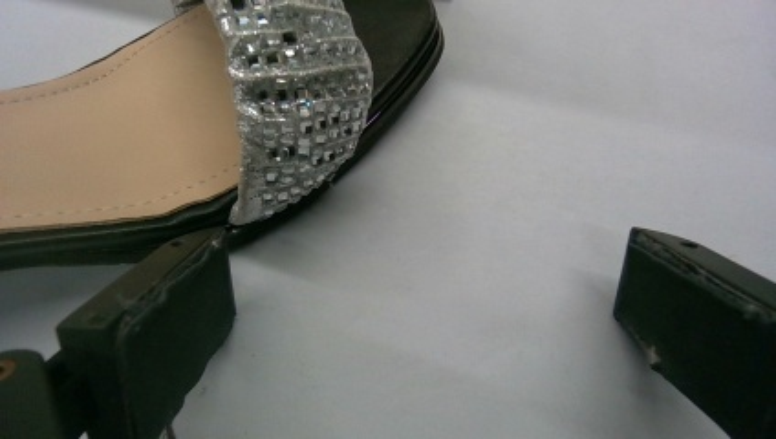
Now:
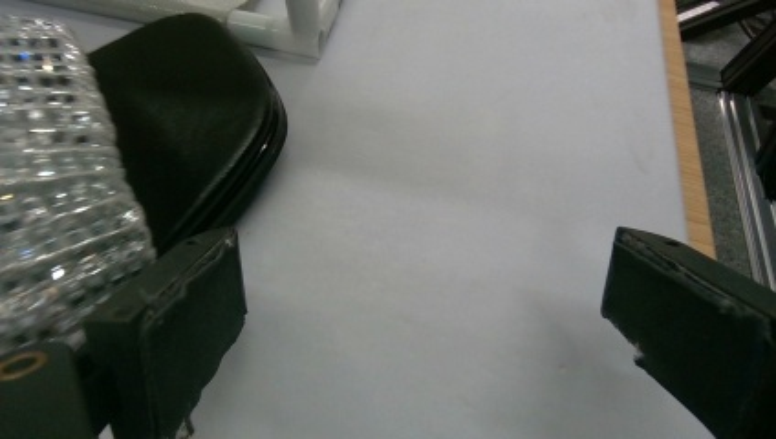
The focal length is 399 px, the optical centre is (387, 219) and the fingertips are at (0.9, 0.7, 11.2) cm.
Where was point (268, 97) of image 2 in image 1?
[430, 11]
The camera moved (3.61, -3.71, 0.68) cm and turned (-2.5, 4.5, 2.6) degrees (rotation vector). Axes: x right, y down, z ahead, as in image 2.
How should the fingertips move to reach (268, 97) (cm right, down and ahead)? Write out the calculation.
In image 1: (430, 11)
Lens distortion: small
Without the rotation = (430, 11) rotated by (2.5, -4.5, -2.6) degrees = (389, -12)
Shift in x = 389 - 268 = 121 px
Pixels from centre = 389 - 387 = 2 px
Depth = (focal length * move right - pixels from centre * move ahead) / shift = (399 * 3.61 - 2 * 0.68) / 121 = (1440.39 - 1.36) / 121 = 1439.03 / 121 = 11.9 cm
Right of the camera = (x - centre x) * depth / focal length = (268 - 387) * 11.9 / 399 = -3.5 cm
Down from the camera = (y - centre y) * depth / focal length = (97 - 219) * 11.9 / 399 = -3.6 cm
From the fingertips = (right, down, depth) - fingertips = (-3.5, -3.6, 11.9) - (0.9, 0.7, 11.2) = (-4.4, -4.3, 0.7) cm
If I closed now, would that point be between the fingertips? no
